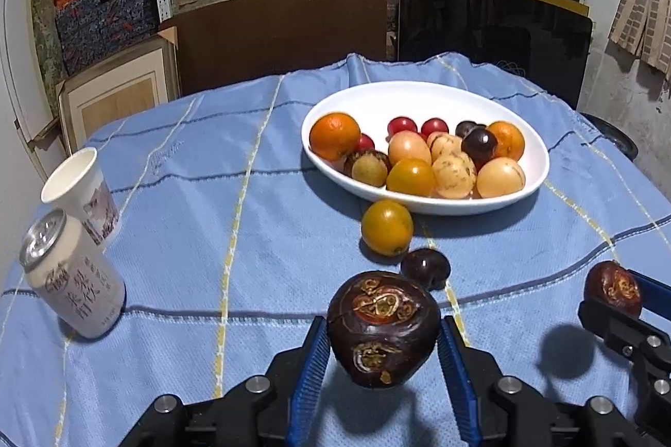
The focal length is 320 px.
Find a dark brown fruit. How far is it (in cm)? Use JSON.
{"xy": [382, 320], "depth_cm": 10.9}
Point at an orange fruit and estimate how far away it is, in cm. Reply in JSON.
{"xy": [334, 134], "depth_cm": 25.0}
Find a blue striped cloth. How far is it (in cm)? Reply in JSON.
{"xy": [234, 243], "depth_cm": 23.7}
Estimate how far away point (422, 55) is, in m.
1.085
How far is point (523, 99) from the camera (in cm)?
45.8
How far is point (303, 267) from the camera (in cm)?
22.6
